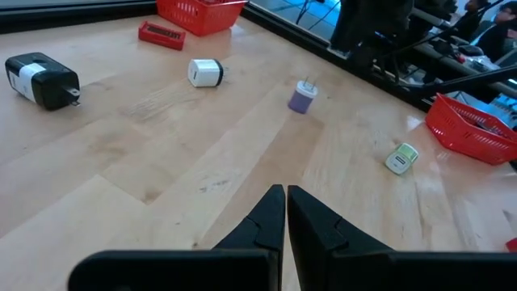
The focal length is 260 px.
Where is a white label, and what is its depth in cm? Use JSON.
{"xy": [20, 82], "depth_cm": 20.7}
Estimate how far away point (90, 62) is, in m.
0.29
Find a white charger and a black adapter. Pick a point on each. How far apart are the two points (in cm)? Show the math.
White charger: at (205, 73), depth ≈ 31.6 cm
Black adapter: at (42, 79), depth ≈ 20.3 cm
Difference across the image ≈ 11.1 cm
Depth difference = 31.6 - 20.3 = 11.3 cm
Straight-line distance = sqrt(difference across the image^2 + depth difference^2) = sqrt(11.1^2 + 11.3^2) = 15.8 cm
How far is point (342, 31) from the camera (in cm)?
33.9
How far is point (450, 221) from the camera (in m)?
0.30
